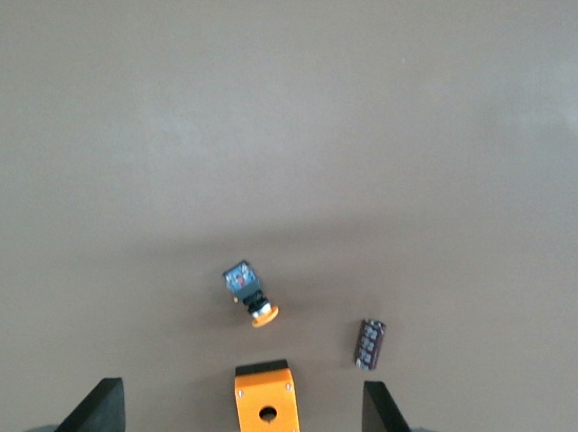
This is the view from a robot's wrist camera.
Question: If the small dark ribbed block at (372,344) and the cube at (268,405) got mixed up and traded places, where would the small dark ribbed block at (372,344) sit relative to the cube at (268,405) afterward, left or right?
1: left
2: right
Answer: 1

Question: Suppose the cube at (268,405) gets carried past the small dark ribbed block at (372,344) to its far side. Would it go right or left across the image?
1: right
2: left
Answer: 1

